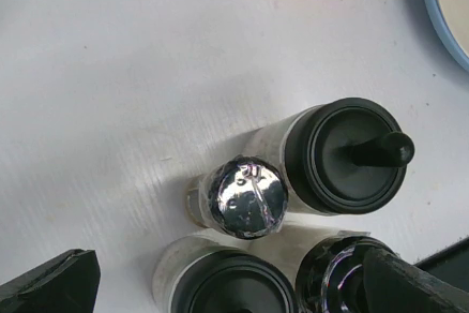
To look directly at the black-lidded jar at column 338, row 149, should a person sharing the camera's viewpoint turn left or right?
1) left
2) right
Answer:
2
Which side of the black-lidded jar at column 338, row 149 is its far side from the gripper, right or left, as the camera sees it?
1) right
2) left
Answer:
1
